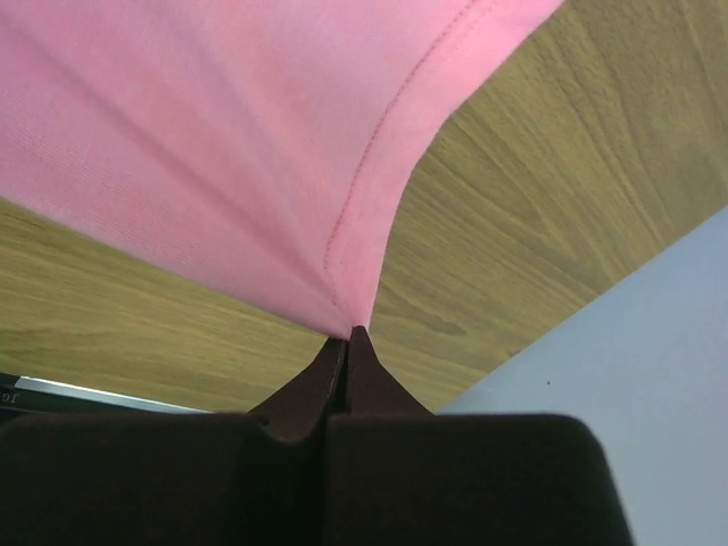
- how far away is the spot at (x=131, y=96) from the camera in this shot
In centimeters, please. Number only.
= 12.7
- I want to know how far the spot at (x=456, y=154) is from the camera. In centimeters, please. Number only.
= 17.5
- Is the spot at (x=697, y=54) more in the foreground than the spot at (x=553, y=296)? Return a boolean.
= True
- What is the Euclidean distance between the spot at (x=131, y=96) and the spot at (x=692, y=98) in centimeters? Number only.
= 21.6
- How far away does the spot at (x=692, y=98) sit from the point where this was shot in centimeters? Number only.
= 18.9
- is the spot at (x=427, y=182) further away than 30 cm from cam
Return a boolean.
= False
